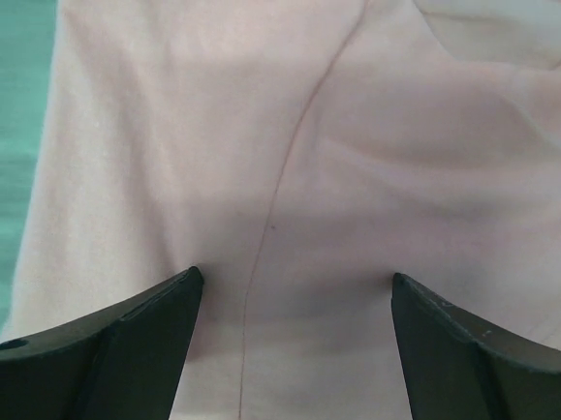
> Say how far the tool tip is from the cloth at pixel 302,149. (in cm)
approx 5.0 cm
